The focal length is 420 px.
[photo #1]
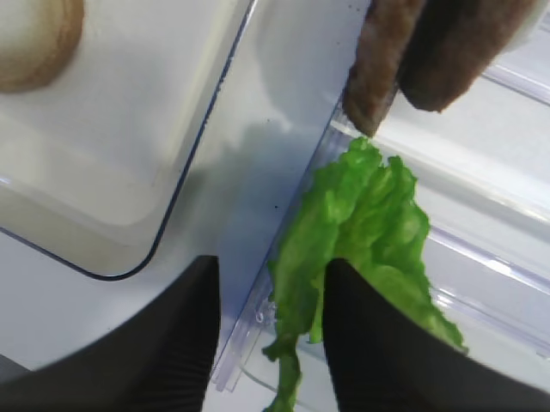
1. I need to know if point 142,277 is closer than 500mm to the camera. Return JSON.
{"value": true}
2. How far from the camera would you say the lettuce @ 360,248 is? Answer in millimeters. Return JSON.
{"value_mm": 146}
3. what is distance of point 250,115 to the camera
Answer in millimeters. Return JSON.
{"value_mm": 211}
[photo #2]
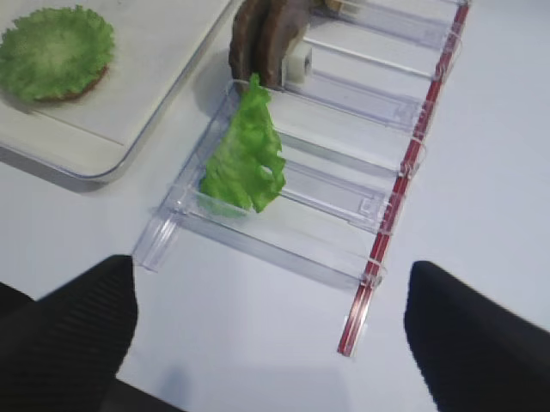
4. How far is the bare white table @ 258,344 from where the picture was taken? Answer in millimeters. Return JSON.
{"value_mm": 310}
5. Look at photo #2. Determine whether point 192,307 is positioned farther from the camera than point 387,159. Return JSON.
{"value": false}
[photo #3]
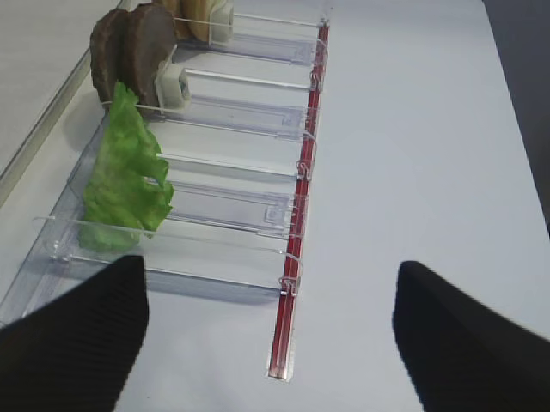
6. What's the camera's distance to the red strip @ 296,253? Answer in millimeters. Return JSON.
{"value_mm": 316}
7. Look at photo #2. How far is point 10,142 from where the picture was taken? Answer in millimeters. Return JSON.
{"value_mm": 387}
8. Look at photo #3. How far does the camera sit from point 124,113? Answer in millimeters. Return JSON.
{"value_mm": 262}
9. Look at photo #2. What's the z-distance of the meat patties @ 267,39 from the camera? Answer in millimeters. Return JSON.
{"value_mm": 329}
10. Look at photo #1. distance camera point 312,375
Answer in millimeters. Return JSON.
{"value_mm": 230}
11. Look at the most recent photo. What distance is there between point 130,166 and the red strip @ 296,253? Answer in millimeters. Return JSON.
{"value_mm": 134}
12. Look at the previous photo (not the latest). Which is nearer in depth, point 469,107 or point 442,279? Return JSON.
{"value": "point 442,279"}
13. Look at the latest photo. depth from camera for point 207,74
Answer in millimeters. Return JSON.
{"value_mm": 433}
